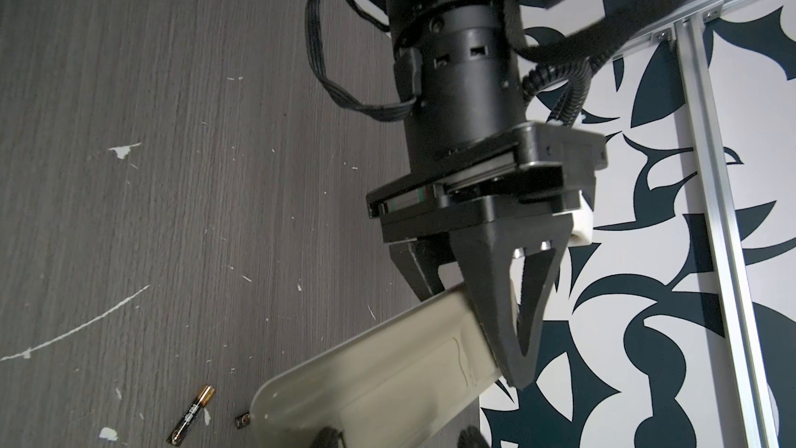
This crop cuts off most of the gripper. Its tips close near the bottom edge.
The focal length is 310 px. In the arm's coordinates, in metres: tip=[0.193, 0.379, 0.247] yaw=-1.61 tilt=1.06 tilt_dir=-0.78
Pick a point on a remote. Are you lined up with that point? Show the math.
Remote: pixel (377, 391)
Where the gripper would land, going straight down: (365, 434)
Error right in the picture ≈ 0.004 m
Error up in the picture ≈ 0.012 m
Picture right, in the arm's axes = (cos(yaw), sin(yaw)) = (cos(-1.61), sin(-1.61)) = (-0.039, -0.999)
Picture up, in the arm's axes = (-sin(yaw), cos(yaw)) = (0.999, -0.039)
Move = error right · picture right + error up · picture up = 0.004 · (-0.039, -0.999) + 0.012 · (0.999, -0.039) = (0.012, -0.004) m
New position = tip + move = (0.193, 0.379) + (0.012, -0.004) = (0.205, 0.375) m
Length of the move = √(0.012² + (-0.004)²) = 0.013 m
Lined up (within 0.02 m)? 0.013 < 0.02, so yes
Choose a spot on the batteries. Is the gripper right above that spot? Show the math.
Batteries: pixel (191, 416)
Where the gripper would land, going straight down: (365, 434)
Error right in the picture ≈ 0.023 m (as if seen from straight overhead; perspective puts the point's pixel left of the landing spot)
Error up in the picture ≈ -0.025 m (as if seen from straight overhead; perspective puts the point's pixel above the landing spot)
Picture right, in the arm's axes = (cos(yaw), sin(yaw)) = (cos(-1.61), sin(-1.61)) = (-0.039, -0.999)
Picture up, in the arm's axes = (-sin(yaw), cos(yaw)) = (0.999, -0.039)
Move = error right · picture right + error up · picture up = 0.023 · (-0.039, -0.999) + (-0.025) · (0.999, -0.039) = (-0.026, -0.022) m
New position = tip + move = (0.193, 0.379) + (-0.026, -0.022) = (0.167, 0.357) m
Length of the move = √((-0.026)² + (-0.022)²) = 0.034 m
Lined up (within 0.02 m)? 0.034 ≥ 0.02, so no
